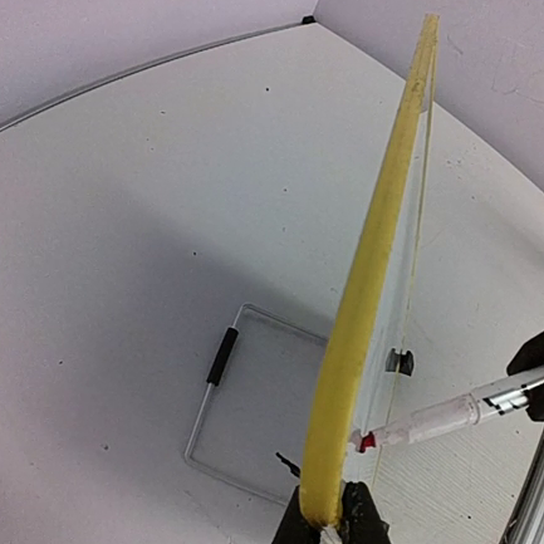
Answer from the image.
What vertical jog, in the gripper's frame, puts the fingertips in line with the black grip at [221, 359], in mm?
126 mm down
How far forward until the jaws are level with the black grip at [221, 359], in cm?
Around 22.6 cm
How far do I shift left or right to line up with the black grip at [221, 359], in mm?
98 mm to the left
